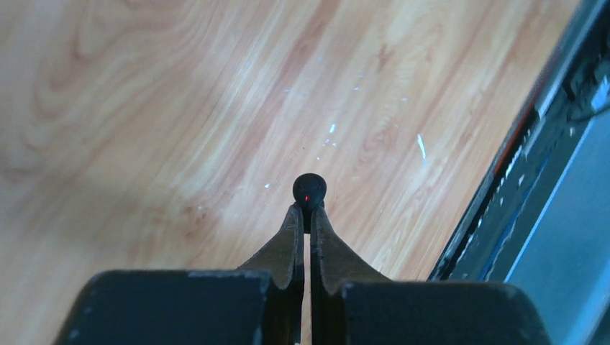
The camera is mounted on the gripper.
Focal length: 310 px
**Work out whether the point at [35, 141] or the point at [416, 198] is the more distant one.**
The point at [416, 198]

**is the point at [459, 148] nearer to camera compared to the point at [48, 212]**
No

**Q: distance between the point at [459, 148] and the point at [48, 212]? Report lengths in cm.**
35.1 cm

